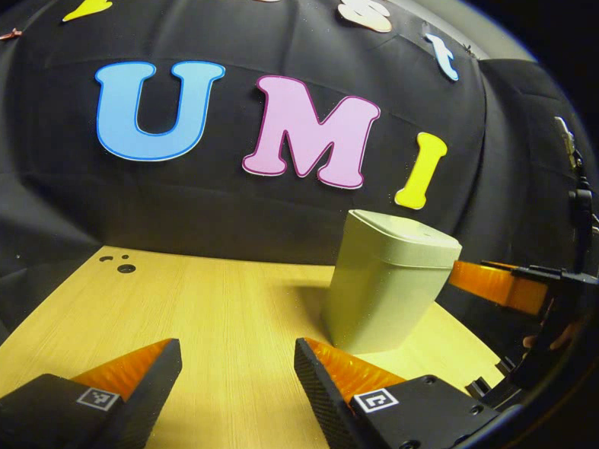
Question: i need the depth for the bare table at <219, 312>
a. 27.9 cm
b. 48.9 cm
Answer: b. 48.9 cm

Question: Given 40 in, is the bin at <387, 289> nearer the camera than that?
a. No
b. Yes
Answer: b. Yes

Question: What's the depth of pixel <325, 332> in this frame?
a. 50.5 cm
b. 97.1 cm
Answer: a. 50.5 cm

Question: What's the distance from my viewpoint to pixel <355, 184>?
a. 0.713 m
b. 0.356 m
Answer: a. 0.713 m

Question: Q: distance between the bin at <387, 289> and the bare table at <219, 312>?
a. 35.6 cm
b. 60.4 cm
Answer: a. 35.6 cm

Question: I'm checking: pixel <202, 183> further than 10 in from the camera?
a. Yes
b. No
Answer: a. Yes

